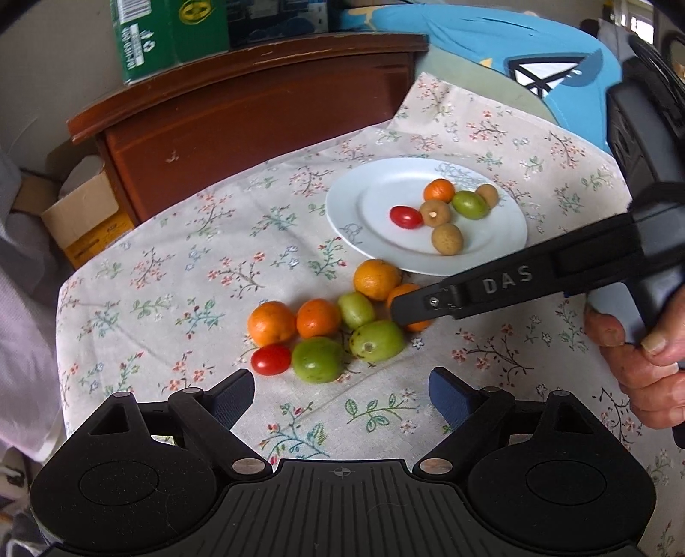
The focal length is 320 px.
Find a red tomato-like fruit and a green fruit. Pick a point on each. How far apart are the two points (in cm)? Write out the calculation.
Red tomato-like fruit: pixel (269, 360), depth ~ 19.8 cm
Green fruit: pixel (379, 341), depth ~ 19.5 cm
Offset across the image ~ 7.0 cm
Depth offset = 19.8 - 19.5 = 0.3 cm
Straight-line distance = sqrt(offset across the image**2 + depth offset**2) = sqrt(7.0**2 + 0.3**2) = 7.0 cm
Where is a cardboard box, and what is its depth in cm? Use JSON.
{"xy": [86, 219], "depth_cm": 35.2}
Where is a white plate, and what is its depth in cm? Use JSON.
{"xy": [360, 200], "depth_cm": 32.0}
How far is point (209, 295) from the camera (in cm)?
25.6
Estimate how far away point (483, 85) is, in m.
0.347
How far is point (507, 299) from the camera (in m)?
0.114
